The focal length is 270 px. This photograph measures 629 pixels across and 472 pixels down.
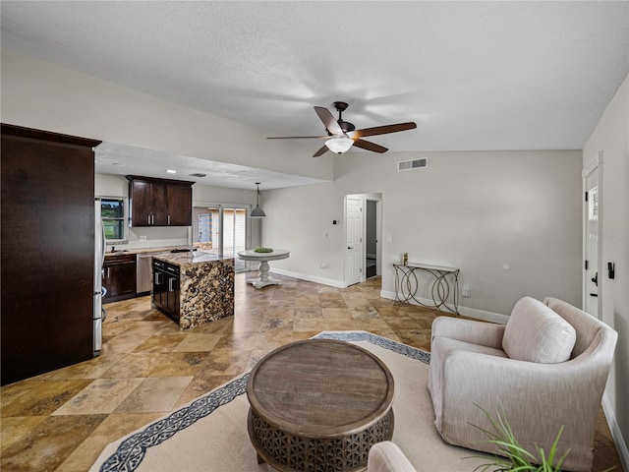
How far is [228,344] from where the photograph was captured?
3.31m

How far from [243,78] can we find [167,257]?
119 inches

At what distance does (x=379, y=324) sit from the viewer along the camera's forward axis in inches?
156

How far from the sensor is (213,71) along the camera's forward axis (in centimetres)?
238

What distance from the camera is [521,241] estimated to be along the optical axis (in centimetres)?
396

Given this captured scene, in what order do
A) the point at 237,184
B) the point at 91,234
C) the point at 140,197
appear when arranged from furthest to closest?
the point at 237,184 > the point at 140,197 > the point at 91,234

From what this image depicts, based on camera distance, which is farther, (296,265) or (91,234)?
(296,265)

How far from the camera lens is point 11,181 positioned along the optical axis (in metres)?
2.44

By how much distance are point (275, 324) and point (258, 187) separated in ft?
13.3

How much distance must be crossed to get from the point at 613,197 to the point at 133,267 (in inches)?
255

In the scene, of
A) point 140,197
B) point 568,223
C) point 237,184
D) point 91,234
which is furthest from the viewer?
point 237,184

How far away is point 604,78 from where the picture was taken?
1.89 metres

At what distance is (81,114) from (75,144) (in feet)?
0.99

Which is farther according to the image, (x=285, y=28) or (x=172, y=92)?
(x=172, y=92)

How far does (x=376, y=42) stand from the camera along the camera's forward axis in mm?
1817

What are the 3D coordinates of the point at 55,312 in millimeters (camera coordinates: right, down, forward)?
(-2580, 759, 2725)

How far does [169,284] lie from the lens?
4.04m

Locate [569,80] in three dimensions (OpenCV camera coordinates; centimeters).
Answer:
(183, -112, 197)

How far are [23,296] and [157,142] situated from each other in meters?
1.98

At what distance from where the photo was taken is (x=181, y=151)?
11.2 feet

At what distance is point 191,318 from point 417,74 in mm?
3852

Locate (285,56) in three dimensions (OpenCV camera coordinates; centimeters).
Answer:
(-22, -135, 206)
